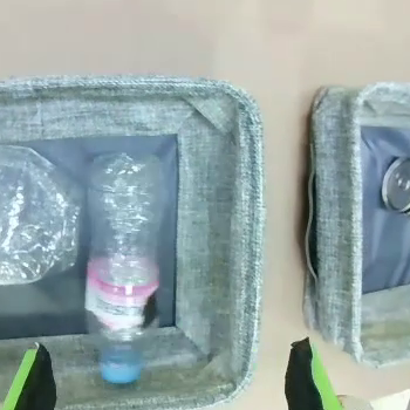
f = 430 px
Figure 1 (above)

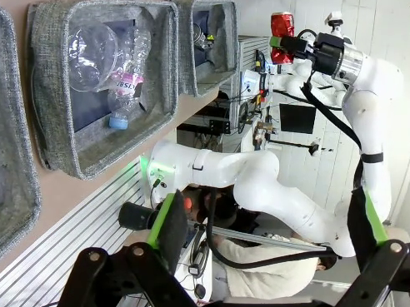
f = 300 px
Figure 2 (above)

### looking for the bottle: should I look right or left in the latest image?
left

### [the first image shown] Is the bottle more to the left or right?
left

